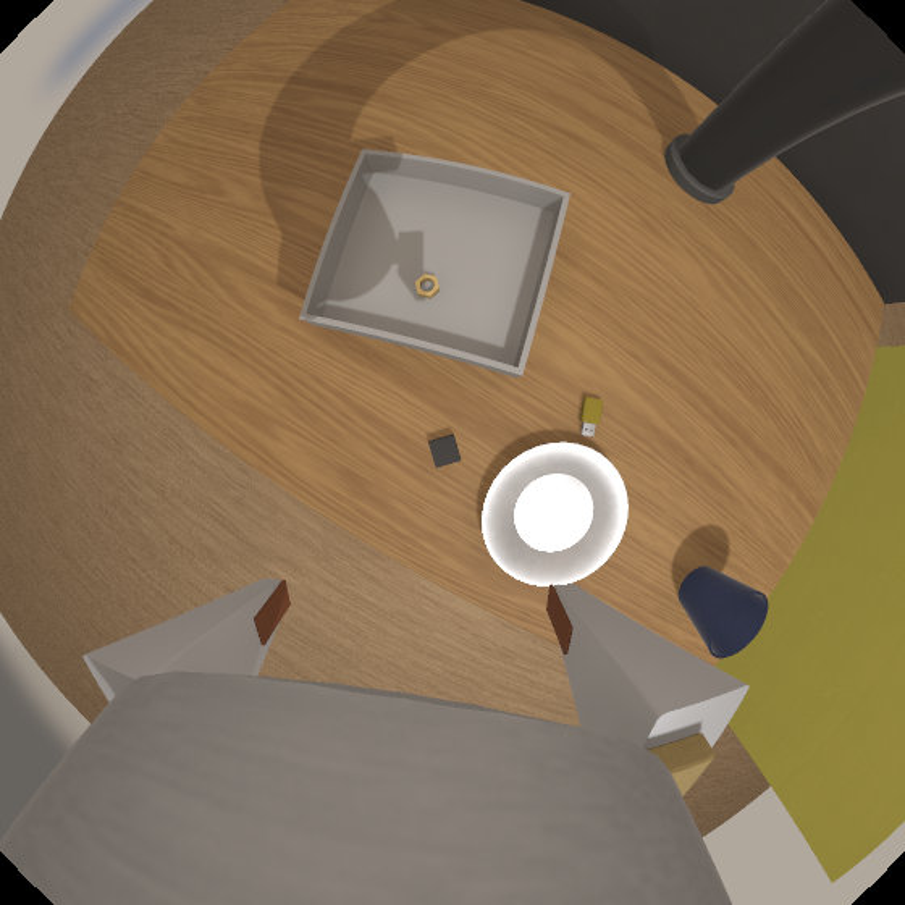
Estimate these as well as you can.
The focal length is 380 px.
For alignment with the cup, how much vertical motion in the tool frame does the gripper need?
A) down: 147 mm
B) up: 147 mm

A) down: 147 mm

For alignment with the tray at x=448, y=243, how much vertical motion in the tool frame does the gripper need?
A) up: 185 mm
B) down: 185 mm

A) up: 185 mm

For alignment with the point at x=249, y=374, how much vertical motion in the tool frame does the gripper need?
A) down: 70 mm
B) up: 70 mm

B) up: 70 mm

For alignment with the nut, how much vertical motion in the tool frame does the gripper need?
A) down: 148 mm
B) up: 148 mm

B) up: 148 mm

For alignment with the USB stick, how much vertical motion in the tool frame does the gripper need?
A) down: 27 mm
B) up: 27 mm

B) up: 27 mm

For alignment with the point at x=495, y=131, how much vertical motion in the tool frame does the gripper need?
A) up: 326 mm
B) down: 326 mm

A) up: 326 mm

